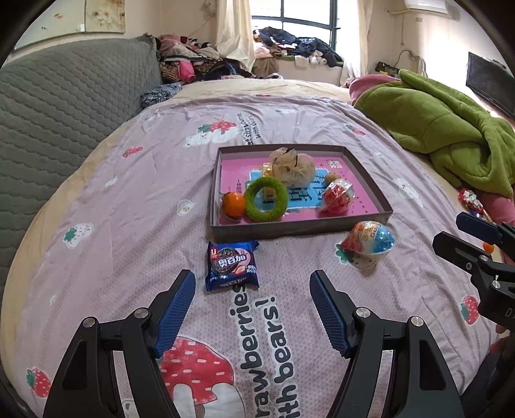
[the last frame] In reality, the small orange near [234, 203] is 3.4 cm wide.
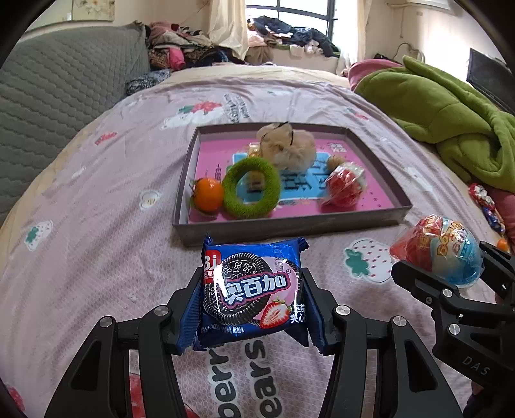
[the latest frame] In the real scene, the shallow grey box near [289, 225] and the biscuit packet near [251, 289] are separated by 11.3 cm, point to point.
